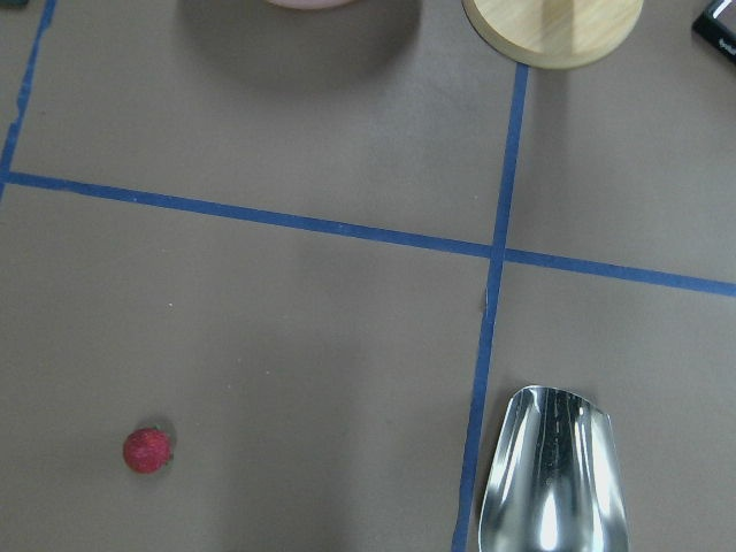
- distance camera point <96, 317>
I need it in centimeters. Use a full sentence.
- The range from the camera to point <96, 317> is 40.7 centimeters.
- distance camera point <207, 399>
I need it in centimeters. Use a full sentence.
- The range from the camera to point <207, 399> is 39.6 centimeters.
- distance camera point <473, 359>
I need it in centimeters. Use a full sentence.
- The range from the camera to point <473, 359> is 39.8 centimeters.
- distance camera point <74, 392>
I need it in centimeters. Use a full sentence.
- The range from the camera to point <74, 392> is 39.8 centimeters.
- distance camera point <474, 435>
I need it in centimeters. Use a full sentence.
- The range from the camera to point <474, 435> is 39.0 centimeters.
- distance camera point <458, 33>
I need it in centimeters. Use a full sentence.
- The range from the camera to point <458, 33> is 43.9 centimeters.
